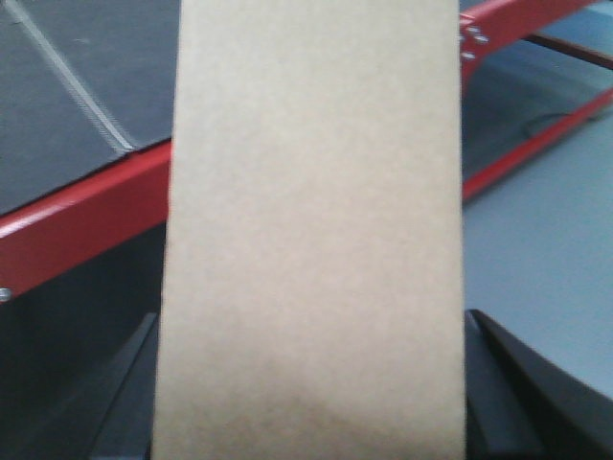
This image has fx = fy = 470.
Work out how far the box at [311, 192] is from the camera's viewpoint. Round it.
Around 3 inches.

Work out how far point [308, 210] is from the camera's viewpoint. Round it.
Around 3 inches.

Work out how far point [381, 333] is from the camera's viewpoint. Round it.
Around 3 inches.

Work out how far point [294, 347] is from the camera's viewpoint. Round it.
Around 3 inches.

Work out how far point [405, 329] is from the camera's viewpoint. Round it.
Around 3 inches.

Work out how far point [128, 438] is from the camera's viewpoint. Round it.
Around 3 inches.

